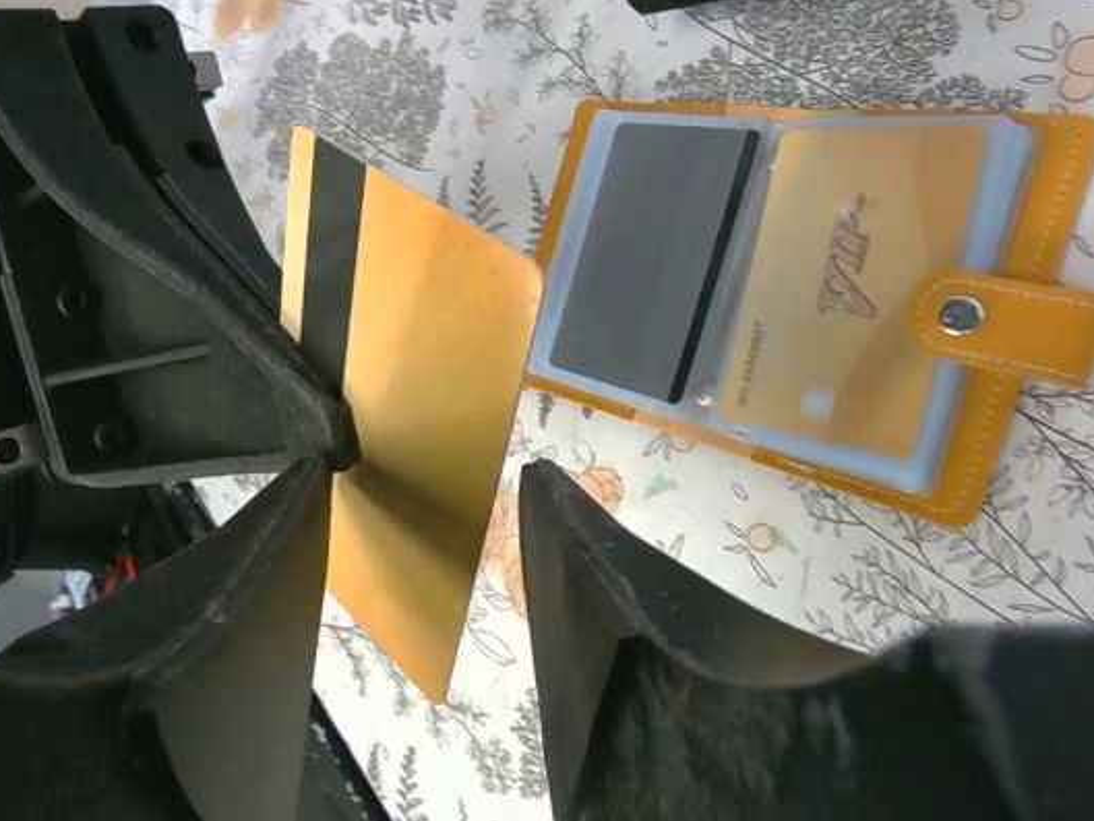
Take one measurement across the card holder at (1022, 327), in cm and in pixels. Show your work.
Actual size ≈ 10.3 cm
Opposite edges: (815, 481), (826, 113)
Size in pixels = √((826 − 815)² + (481 − 113)²) = 368 px
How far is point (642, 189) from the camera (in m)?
0.292
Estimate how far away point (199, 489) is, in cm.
47.5
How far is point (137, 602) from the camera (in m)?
0.086
